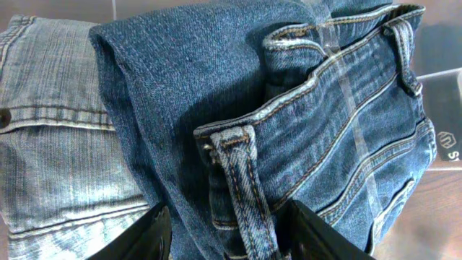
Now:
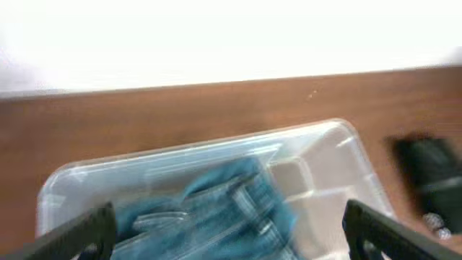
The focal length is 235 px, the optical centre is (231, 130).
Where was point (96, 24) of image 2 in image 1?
out of view
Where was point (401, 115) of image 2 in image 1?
out of view
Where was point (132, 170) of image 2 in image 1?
out of view
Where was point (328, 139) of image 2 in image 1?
out of view
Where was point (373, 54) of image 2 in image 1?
out of view
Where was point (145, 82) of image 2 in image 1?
out of view
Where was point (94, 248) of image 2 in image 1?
on the gripper
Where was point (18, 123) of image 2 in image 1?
out of view
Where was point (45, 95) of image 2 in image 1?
out of view
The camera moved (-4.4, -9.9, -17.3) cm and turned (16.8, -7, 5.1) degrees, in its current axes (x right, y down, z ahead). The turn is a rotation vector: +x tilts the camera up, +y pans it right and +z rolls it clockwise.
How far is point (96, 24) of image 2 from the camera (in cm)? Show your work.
In image 1: out of view, so can't triangulate
Estimated depth ≈ 31.3 cm
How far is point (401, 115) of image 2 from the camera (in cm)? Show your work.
In image 1: out of view, so can't triangulate
Estimated depth ≈ 55.3 cm
